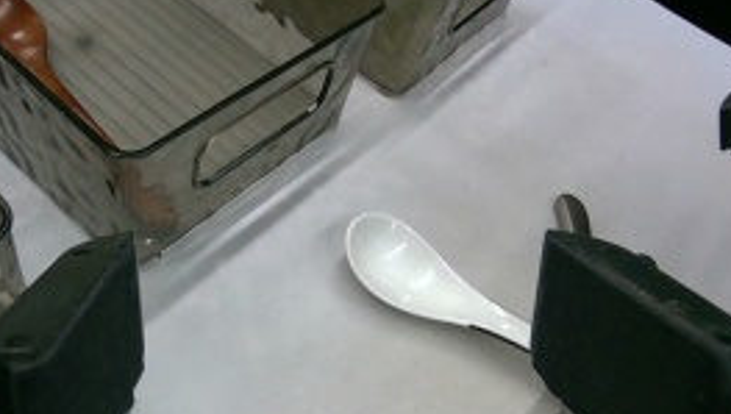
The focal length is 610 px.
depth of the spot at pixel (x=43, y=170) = 9.6 in
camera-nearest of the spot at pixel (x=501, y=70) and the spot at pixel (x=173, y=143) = the spot at pixel (x=173, y=143)
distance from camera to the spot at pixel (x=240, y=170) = 10.5 in
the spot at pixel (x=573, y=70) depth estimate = 17.0 in
